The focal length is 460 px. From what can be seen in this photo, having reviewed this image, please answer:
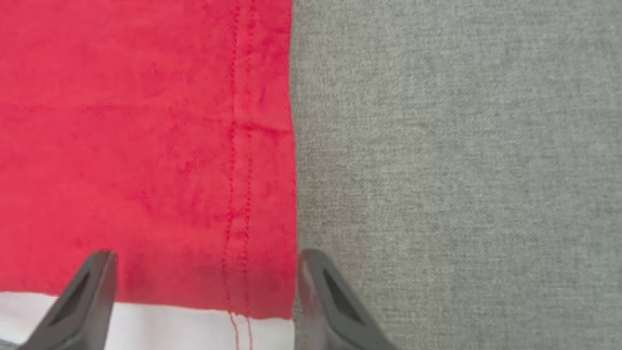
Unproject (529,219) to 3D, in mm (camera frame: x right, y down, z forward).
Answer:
(61, 13, 142)

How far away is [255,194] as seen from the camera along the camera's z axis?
0.127 m

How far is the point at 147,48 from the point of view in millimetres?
138

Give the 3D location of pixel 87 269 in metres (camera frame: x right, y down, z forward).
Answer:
(-0.047, 0.020, 0.089)

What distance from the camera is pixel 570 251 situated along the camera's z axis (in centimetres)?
14.0

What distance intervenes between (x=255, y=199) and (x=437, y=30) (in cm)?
8.1

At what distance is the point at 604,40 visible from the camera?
159mm

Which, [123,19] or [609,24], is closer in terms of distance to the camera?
[123,19]

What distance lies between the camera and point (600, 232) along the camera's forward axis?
14.2 centimetres

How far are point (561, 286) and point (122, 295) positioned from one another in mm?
124

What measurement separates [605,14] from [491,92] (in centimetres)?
4.6

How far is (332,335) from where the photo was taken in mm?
82

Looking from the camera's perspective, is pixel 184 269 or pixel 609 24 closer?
pixel 184 269

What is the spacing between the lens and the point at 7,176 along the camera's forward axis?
132 millimetres

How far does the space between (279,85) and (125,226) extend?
0.203ft

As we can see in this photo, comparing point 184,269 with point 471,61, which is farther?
point 471,61

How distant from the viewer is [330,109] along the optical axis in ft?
0.487

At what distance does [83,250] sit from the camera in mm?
123

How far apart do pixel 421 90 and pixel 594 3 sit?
6.2cm

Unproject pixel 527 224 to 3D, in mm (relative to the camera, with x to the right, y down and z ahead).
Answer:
(60, 14, 142)

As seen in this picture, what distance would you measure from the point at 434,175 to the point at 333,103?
0.037 m
